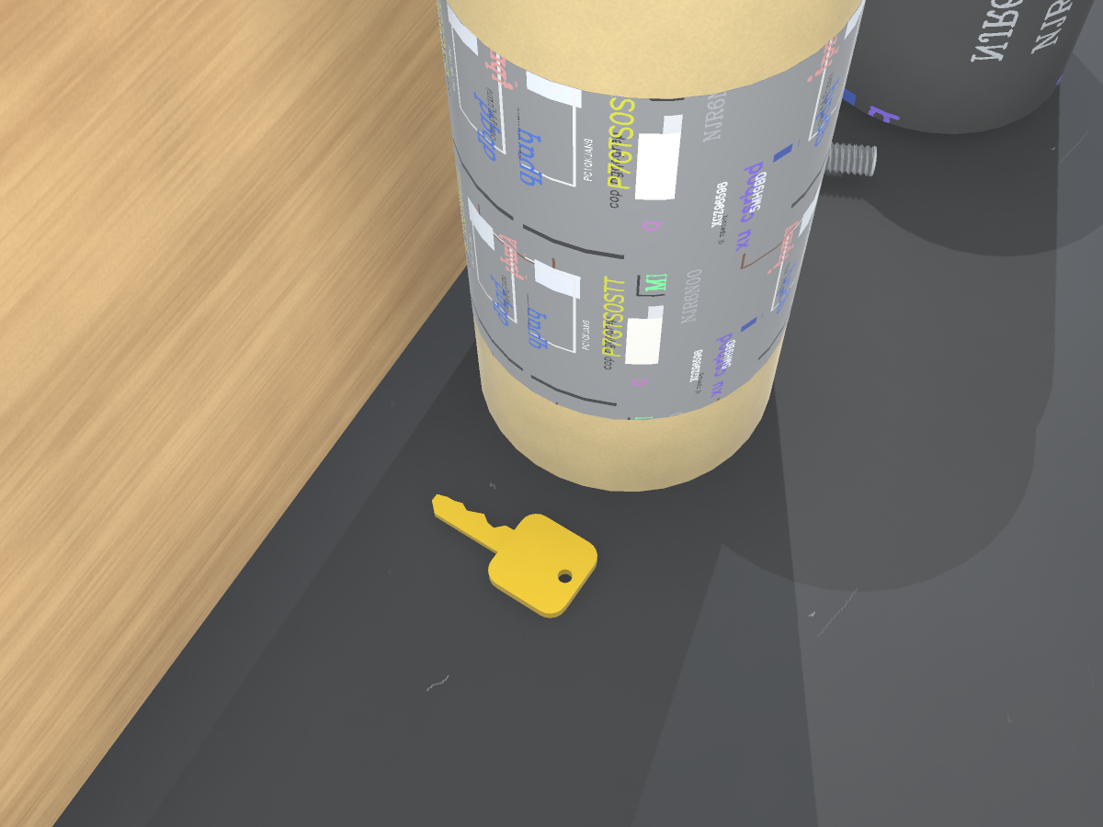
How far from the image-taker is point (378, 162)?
333 millimetres

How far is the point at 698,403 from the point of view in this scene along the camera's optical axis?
1.108 feet

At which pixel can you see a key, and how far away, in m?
[527, 556], 0.360 m

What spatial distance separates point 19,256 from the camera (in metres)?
0.23

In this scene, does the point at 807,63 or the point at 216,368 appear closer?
the point at 807,63

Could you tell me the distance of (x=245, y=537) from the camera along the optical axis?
356 millimetres

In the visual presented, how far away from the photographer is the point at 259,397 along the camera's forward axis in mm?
329

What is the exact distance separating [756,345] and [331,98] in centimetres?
11.9

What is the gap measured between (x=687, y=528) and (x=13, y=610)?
0.18m

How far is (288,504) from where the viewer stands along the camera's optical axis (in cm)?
37.2

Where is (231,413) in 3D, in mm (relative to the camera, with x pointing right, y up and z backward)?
(-78, 0, -320)

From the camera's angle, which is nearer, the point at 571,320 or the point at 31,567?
the point at 31,567

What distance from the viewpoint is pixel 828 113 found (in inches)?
10.71

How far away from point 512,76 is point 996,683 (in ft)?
0.67

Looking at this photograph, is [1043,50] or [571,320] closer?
[571,320]

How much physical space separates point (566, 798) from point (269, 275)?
14.8 centimetres

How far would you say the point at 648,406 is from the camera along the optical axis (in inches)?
13.12

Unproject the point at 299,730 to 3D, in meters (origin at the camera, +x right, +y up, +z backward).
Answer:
(-0.065, -0.082, -0.339)
